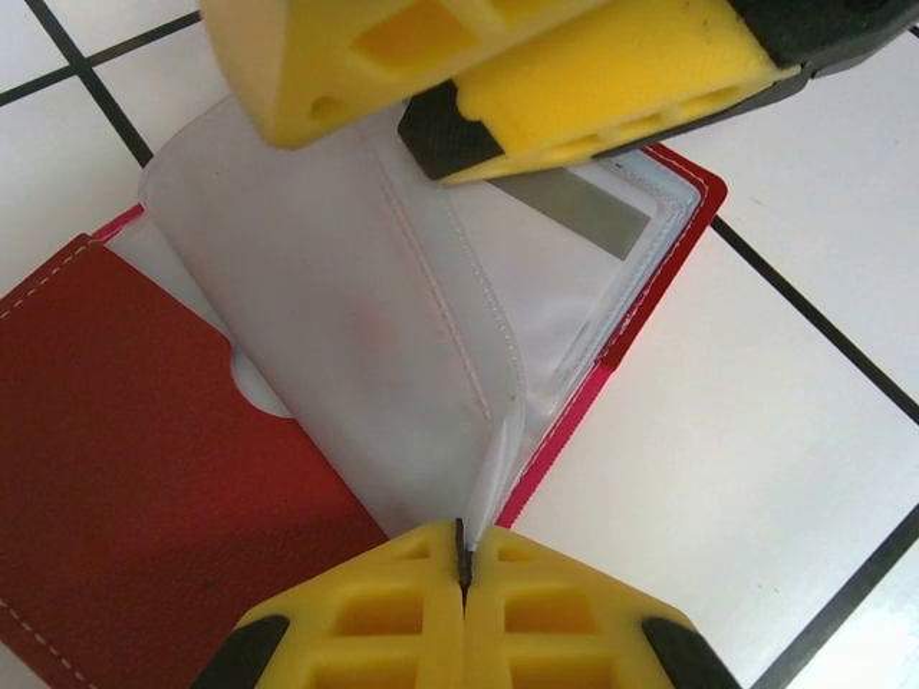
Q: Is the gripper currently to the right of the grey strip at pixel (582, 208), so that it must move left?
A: no
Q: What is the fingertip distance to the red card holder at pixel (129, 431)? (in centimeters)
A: approx. 6.6 centimeters
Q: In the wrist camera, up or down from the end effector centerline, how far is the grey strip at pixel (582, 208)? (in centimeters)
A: up 4.3 centimeters
